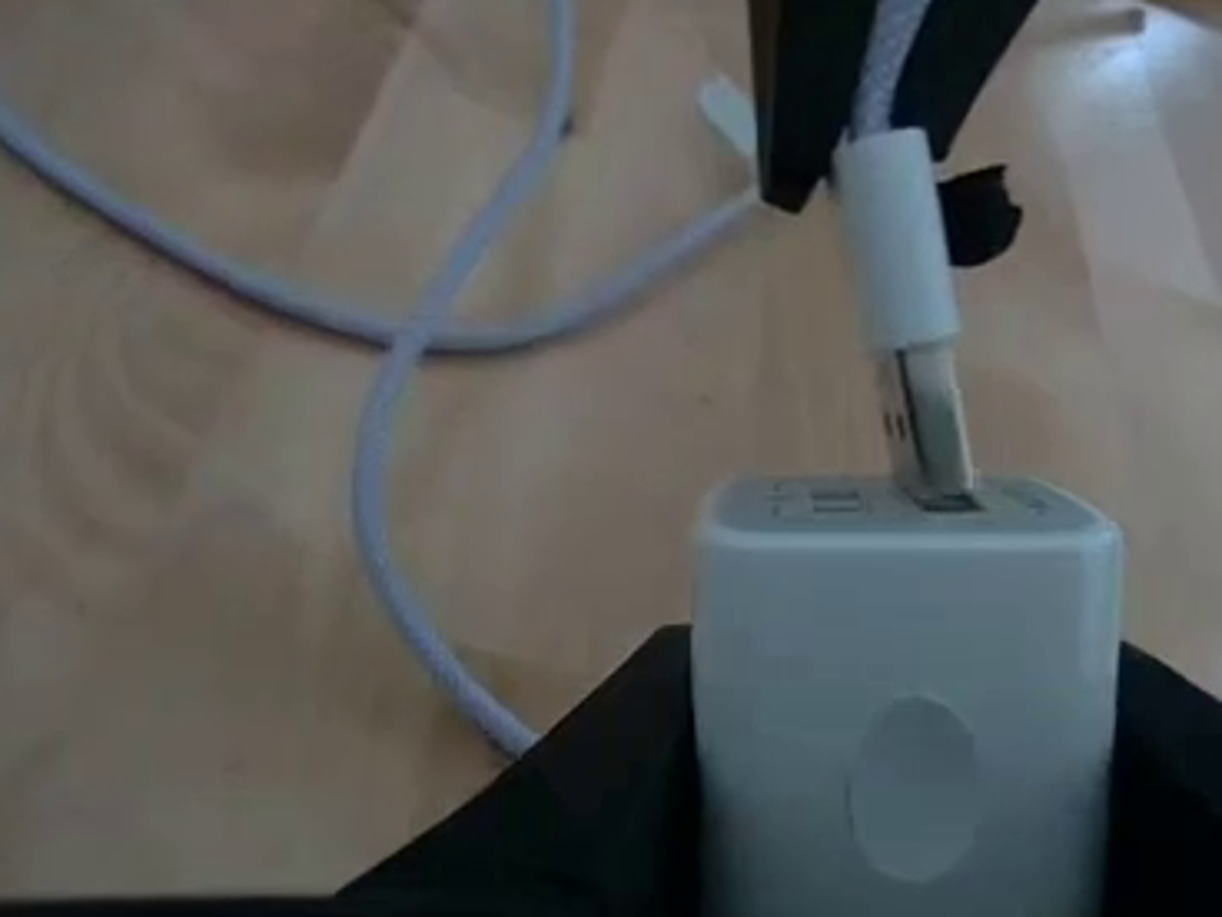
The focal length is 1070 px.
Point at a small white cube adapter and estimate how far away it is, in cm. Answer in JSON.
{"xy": [904, 626], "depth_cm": 7.6}
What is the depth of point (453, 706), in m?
0.151
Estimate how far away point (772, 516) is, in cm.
8.3
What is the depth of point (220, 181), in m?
0.196
